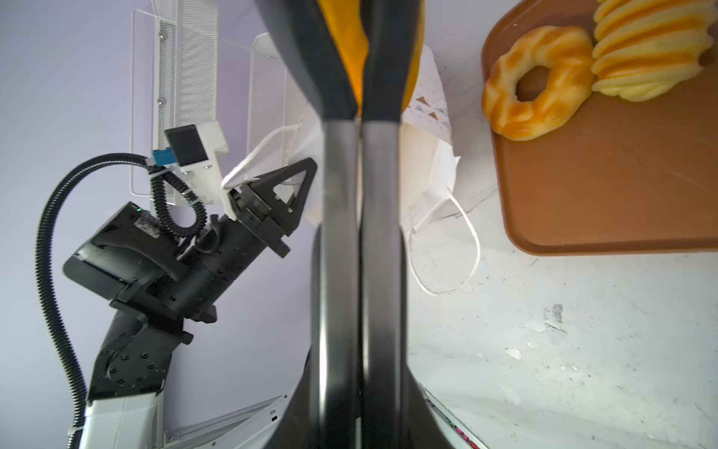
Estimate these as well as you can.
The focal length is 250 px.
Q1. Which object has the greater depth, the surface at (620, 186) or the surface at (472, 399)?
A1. the surface at (472, 399)

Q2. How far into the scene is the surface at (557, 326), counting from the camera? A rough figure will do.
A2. around 26 centimetres

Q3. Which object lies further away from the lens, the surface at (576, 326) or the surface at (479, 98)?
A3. the surface at (479, 98)

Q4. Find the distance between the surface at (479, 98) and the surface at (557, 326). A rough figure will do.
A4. around 27 centimetres

